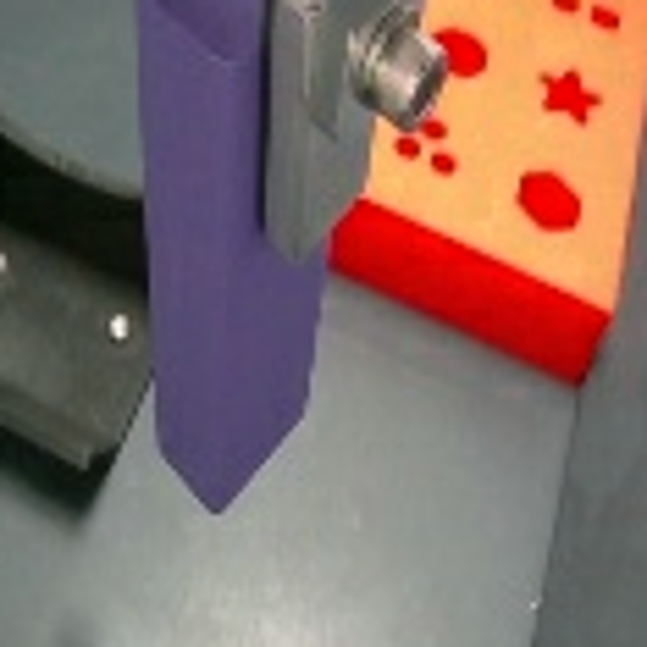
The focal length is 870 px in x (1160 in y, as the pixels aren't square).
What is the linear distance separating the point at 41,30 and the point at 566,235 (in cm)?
34.6

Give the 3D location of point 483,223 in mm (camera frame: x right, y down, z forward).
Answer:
(81, -39, 461)

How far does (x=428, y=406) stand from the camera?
46.2 cm

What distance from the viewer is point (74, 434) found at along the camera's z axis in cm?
39.7

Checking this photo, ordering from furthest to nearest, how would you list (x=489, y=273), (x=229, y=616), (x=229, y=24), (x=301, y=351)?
(x=489, y=273), (x=229, y=616), (x=301, y=351), (x=229, y=24)

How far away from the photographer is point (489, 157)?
1.591 ft

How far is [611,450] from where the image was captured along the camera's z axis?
43.7cm

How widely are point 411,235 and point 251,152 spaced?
0.313 metres

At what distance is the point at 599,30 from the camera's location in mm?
555

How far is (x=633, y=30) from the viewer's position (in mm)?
559

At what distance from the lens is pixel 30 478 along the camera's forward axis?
40.6cm

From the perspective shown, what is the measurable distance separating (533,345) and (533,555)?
0.088m

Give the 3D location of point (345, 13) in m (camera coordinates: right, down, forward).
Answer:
(0.003, -0.034, 0.128)

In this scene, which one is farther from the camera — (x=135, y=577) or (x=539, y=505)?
(x=539, y=505)

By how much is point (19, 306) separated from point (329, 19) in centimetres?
35.3

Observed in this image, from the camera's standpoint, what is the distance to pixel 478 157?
0.484 metres

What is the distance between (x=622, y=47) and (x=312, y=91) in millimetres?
461

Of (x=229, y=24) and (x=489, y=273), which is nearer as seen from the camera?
(x=229, y=24)

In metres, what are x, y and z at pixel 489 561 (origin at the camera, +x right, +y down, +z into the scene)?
(0.078, 0.085, 0.426)

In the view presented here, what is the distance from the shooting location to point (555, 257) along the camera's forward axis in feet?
1.500

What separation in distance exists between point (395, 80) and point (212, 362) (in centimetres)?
7.8

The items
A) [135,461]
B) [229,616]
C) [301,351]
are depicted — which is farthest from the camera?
[135,461]
